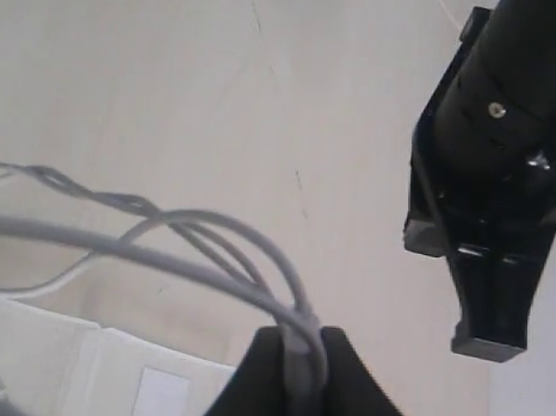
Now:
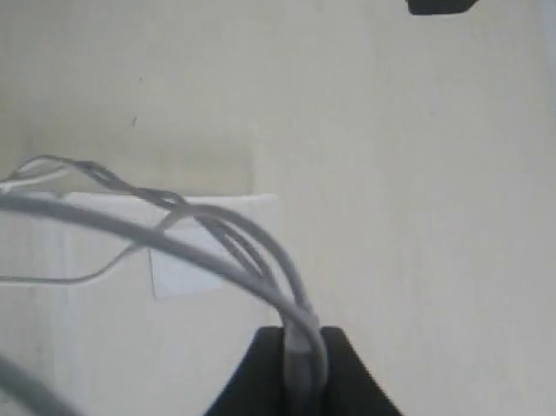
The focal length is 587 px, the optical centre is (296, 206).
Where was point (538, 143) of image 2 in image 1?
[465, 393]
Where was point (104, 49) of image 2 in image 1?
[159, 240]
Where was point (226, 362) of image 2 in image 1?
out of view
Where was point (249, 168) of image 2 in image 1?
[226, 345]
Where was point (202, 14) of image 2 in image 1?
[227, 231]
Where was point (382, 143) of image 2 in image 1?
hidden
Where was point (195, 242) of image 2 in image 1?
[171, 388]
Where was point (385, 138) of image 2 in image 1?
hidden
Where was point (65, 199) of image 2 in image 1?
[100, 331]
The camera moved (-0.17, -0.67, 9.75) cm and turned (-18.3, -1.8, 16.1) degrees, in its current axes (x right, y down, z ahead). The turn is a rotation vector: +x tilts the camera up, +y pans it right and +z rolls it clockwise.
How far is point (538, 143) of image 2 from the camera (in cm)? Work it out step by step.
Same point in image 1: (465, 393)
Lens distortion: small
With the camera's turn undone = (465, 393) rotated by (18.3, 1.8, -16.1) degrees = (497, 148)
Shift in x = 497 − 538 = -41 px
Pixels from centre = 497 − 296 = 201 px
Depth = (focal length × move right − pixels from centre × move ahead) ÷ shift = (587 × (-0.17) − 201 × 9.75) ÷ (-41) = (-99.79 − 1959.75) ÷ (-41) = -2059.54 ÷ (-41) = 50.2 cm
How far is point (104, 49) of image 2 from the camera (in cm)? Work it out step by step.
Same point in image 1: (159, 240)
Lens distortion: small
With the camera's turn undone = (159, 240) rotated by (18.3, 1.8, -16.1) degrees = (164, 87)
Shift in x = 164 − 104 = 60 px
Pixels from centre = 164 − 296 = -132 px
Depth = (focal length × move right − pixels from centre × move ahead) ÷ shift = (587 × (-0.17) − (-132) × 9.75) ÷ 60 = (-99.79 − (-1287)) ÷ 60 = 1187.21 ÷ 60 = 19.8 cm
